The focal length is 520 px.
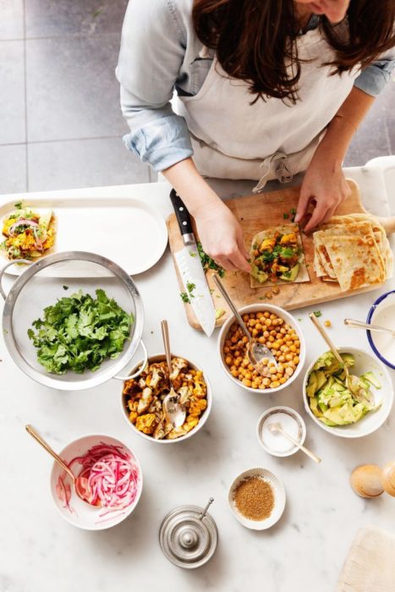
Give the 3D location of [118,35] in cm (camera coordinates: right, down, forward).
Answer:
(-39, -129, 259)

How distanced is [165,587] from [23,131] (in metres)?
2.07

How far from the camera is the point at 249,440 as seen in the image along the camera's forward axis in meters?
1.40

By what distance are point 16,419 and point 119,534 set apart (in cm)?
40

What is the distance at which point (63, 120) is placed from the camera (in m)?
2.52

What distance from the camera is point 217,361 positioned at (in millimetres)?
1449

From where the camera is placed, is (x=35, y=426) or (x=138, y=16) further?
(x=35, y=426)

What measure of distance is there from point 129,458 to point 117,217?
669 mm

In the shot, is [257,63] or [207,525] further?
[207,525]

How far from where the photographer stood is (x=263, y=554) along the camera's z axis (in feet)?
4.41

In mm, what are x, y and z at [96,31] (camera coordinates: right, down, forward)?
(-506, -1317, 2602)

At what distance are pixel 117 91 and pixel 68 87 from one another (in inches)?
9.3

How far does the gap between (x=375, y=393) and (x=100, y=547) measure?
2.67ft

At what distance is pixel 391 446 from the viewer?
4.61 feet

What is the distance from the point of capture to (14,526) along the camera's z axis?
134 cm

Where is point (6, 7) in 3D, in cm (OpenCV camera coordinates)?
(-96, -145, 261)

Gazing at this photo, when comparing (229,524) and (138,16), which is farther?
(229,524)

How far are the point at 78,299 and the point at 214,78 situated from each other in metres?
0.66

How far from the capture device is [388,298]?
4.77 ft

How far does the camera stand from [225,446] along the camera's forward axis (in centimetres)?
140

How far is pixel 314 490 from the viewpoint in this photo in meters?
1.38
